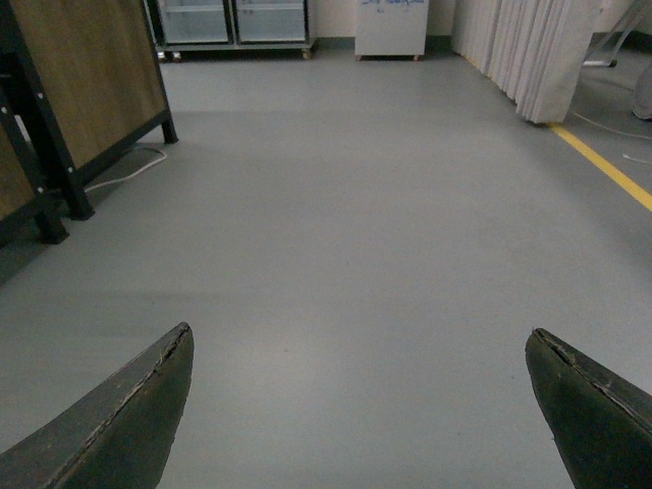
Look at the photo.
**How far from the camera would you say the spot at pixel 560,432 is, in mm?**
About 87mm.

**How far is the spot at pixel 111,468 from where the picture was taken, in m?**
About 0.068m.

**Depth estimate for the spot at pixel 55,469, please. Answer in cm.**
About 5.8cm.

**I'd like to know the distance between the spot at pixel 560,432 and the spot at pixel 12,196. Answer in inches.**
About 49.4in.

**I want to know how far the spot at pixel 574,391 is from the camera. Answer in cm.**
About 8.2cm.

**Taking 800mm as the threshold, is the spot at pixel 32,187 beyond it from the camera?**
Yes.

